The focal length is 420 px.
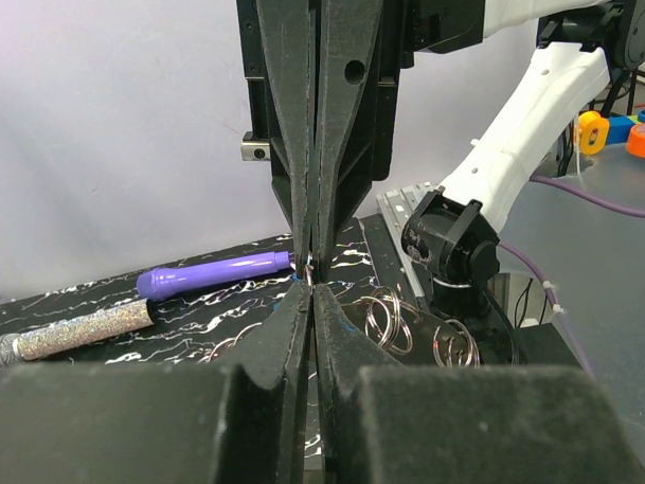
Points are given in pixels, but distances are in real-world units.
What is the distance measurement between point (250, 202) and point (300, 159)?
0.549 meters

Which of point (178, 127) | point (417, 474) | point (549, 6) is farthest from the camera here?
point (178, 127)

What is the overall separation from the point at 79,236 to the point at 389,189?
0.545 meters

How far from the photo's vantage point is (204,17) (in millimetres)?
527

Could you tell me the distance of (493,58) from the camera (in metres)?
0.610

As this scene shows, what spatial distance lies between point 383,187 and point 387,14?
0.555 meters

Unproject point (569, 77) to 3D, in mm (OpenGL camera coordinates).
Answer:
(233, 155, -390)

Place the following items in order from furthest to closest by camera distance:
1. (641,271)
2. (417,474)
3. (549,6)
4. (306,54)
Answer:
1. (641,271)
2. (549,6)
3. (306,54)
4. (417,474)

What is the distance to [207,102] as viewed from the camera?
591 millimetres

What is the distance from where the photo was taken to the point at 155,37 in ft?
1.751

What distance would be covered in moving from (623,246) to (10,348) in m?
0.826

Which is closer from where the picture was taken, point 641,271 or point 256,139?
point 256,139

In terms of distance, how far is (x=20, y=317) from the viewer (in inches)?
27.05

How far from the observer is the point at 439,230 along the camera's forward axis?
0.404 metres

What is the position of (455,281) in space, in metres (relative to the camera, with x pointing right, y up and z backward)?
(0.133, -0.039, -0.414)

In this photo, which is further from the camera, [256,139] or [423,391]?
[256,139]

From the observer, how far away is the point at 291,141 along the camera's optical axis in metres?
0.161

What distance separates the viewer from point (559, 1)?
340 millimetres

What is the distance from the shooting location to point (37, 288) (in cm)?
77.2

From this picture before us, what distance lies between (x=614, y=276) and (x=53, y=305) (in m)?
0.831

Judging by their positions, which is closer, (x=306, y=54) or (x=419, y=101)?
(x=306, y=54)

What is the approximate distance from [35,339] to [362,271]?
470 millimetres

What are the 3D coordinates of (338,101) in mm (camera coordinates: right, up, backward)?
(6, 54, -160)
